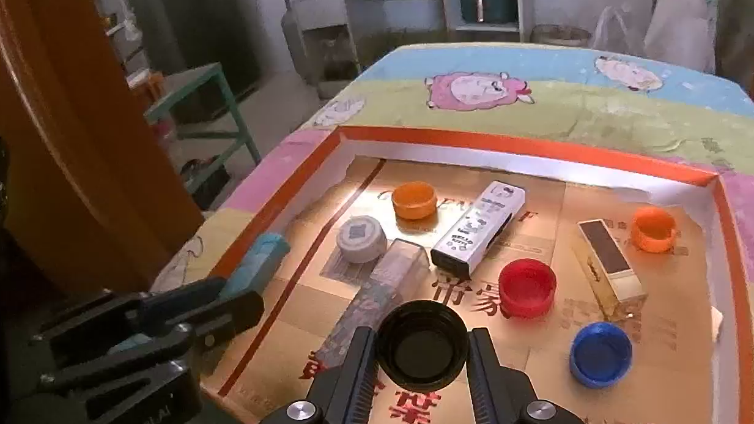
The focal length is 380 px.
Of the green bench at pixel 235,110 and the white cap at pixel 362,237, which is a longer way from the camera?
the green bench
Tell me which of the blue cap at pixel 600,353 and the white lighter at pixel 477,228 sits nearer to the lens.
the blue cap
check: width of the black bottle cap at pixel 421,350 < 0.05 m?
yes
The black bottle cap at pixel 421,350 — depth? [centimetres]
approx. 11.8 cm
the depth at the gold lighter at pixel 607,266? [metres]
approx. 0.178 m
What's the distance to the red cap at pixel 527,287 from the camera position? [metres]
approx. 0.193 m
